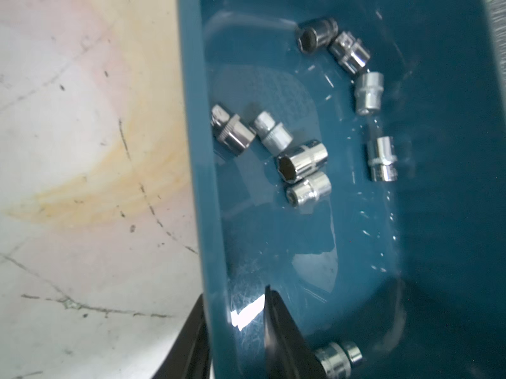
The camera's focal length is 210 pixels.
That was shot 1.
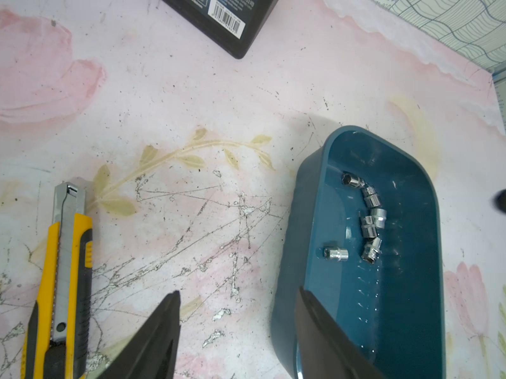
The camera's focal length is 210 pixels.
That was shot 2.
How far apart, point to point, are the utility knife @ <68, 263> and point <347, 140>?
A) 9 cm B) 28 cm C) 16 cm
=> B
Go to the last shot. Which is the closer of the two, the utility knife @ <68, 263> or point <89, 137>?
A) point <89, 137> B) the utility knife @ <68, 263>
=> B
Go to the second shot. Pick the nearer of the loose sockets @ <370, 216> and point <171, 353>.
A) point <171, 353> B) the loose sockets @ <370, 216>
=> A
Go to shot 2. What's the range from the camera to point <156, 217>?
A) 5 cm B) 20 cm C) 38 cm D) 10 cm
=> B
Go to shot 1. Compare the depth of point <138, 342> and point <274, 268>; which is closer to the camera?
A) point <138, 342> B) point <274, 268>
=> A
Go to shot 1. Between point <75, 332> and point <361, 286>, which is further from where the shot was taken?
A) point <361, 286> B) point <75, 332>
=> A
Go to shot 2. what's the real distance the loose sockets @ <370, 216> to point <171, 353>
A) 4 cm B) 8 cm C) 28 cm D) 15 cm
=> C
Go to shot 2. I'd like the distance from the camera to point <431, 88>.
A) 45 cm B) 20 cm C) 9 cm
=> A
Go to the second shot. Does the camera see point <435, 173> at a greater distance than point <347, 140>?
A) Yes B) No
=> A
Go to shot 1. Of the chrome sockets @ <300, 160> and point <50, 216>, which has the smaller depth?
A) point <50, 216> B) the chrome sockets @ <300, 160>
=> A
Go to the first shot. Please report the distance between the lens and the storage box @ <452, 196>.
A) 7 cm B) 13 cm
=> B
